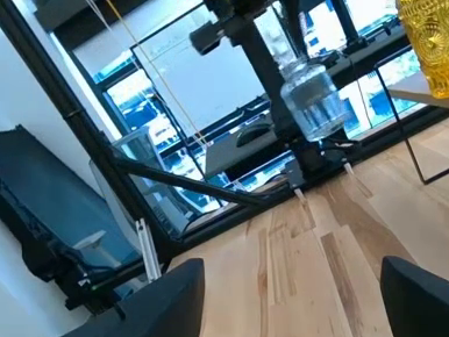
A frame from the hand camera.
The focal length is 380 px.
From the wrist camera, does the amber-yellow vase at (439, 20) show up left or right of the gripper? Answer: Right
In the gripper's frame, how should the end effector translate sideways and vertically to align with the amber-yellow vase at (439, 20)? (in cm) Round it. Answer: 14cm to the right / 9cm up
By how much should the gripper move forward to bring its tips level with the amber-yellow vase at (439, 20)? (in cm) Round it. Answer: Roughly 25cm
